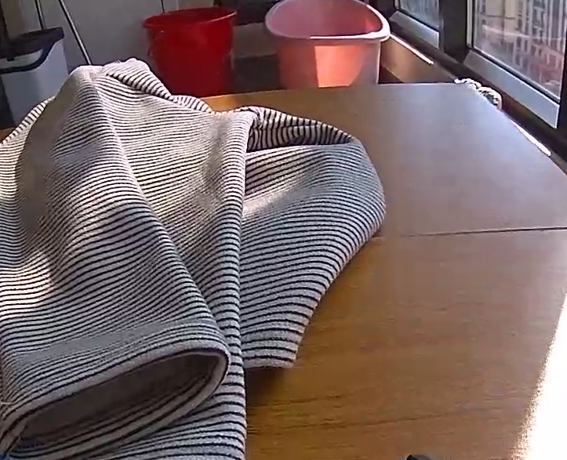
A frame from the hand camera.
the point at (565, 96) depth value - 116 centimeters
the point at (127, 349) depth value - 17 centimeters
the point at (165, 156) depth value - 28 centimeters
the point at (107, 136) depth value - 29 centimeters
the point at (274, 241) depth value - 27 centimeters
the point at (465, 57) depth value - 168 centimeters
